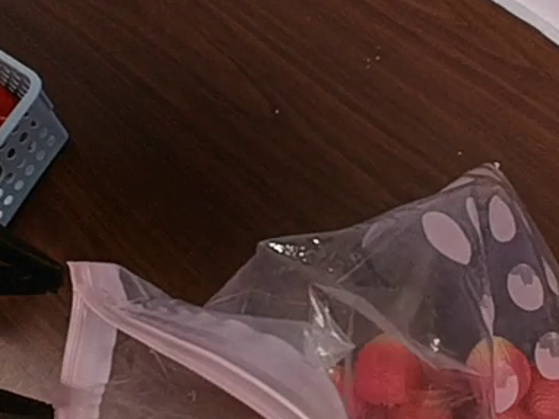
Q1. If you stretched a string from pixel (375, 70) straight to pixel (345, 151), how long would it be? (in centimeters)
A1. approximately 8.1 centimeters

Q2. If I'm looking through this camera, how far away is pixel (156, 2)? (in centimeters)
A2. approximately 43.8 centimeters

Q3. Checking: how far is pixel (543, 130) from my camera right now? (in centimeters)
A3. approximately 37.5 centimeters

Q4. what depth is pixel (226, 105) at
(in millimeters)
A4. approximately 395 millimeters

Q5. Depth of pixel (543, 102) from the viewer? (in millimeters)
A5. approximately 384 millimeters

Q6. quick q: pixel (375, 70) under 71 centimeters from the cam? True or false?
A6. true

